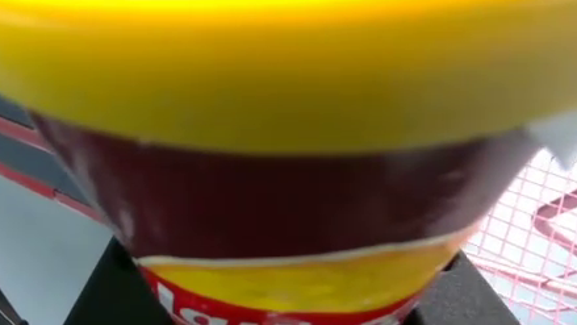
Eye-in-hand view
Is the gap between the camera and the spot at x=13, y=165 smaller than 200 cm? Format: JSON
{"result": true}
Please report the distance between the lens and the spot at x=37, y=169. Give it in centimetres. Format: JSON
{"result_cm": 132.3}
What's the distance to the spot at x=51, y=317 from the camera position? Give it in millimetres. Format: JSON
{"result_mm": 1222}
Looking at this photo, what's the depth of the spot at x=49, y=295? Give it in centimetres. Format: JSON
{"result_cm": 125.3}
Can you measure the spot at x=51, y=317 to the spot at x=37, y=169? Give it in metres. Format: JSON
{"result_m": 0.470}
